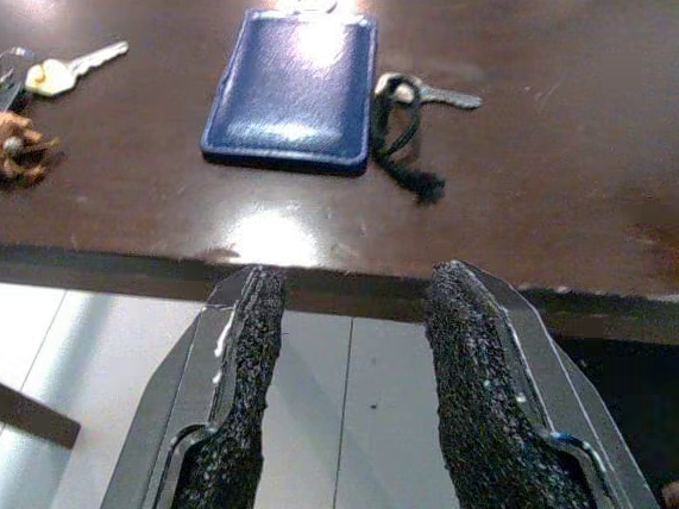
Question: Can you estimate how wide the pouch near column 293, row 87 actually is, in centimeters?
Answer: 6.9 cm

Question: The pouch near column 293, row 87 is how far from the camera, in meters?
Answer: 0.218 m

